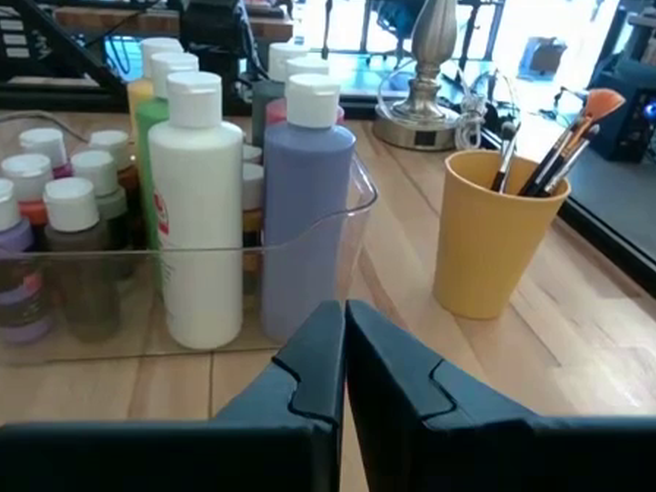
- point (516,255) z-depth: 32 centimetres
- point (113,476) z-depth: 3 centimetres
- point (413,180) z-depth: 57 centimetres
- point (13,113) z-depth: 65 centimetres
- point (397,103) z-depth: 68 centimetres
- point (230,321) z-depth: 29 centimetres
